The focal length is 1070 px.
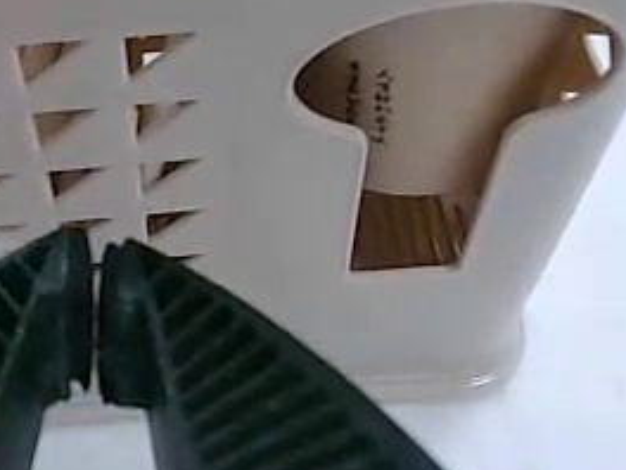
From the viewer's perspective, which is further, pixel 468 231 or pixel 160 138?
pixel 468 231

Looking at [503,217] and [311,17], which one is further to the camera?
[503,217]

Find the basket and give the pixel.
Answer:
(186, 34)

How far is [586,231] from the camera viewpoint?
306 millimetres

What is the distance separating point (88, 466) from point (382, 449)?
0.17 metres

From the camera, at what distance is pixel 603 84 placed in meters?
0.17

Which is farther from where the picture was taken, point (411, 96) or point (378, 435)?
point (411, 96)

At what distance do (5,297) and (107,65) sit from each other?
4.8cm

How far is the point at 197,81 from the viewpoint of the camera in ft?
0.52

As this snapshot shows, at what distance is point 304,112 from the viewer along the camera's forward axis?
0.17m

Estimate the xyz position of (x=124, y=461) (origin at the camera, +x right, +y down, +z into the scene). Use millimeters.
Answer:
(-45, 54, 260)

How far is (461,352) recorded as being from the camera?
0.846 feet

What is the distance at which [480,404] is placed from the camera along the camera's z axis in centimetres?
27.6

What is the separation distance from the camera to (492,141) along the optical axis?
0.620 feet

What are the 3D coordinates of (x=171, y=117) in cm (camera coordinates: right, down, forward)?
(-2.2, -1.8, 16.7)

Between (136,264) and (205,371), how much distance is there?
0.079 feet

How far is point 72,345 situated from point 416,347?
134 mm

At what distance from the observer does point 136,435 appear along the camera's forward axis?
26.3 centimetres
